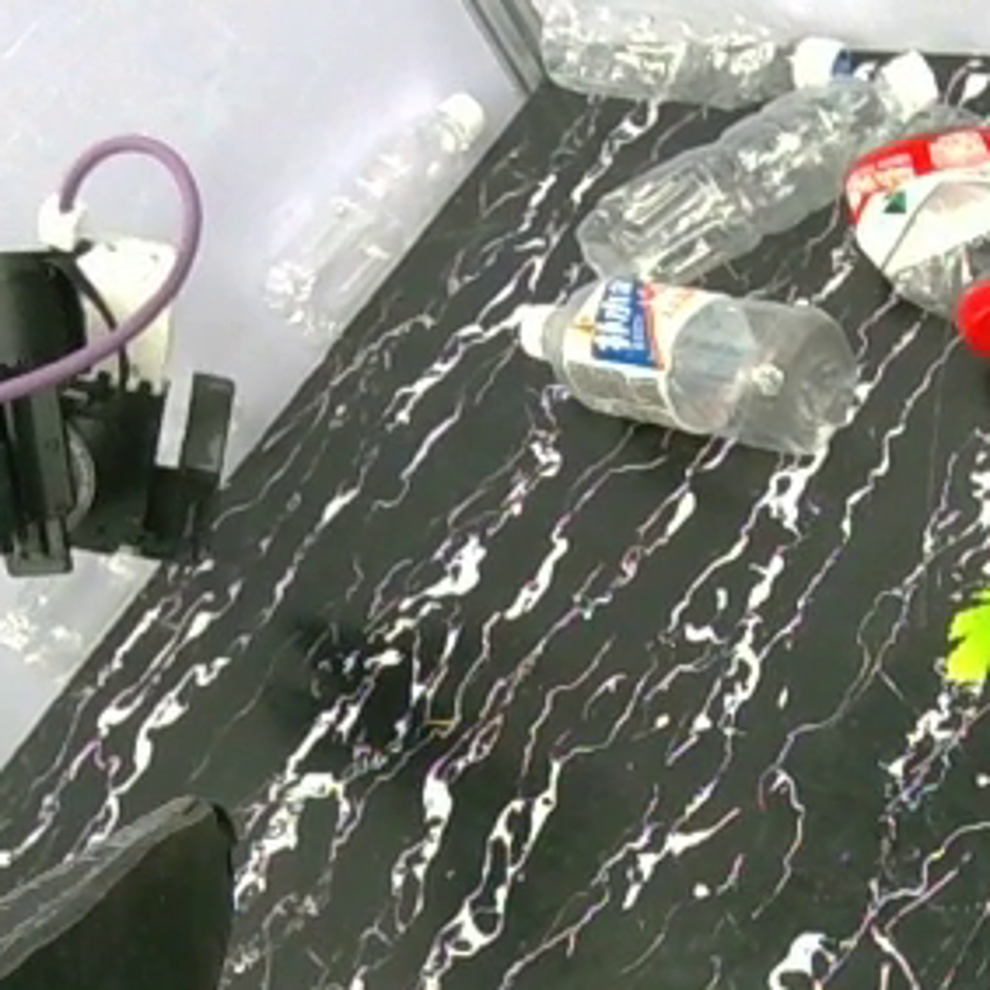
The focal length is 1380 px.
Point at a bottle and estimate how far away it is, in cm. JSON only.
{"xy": [711, 204], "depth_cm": 75.8}
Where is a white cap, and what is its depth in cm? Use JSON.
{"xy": [820, 57], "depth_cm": 80.7}
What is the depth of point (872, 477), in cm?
65.9
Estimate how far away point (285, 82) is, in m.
0.89
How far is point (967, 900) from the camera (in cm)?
52.7
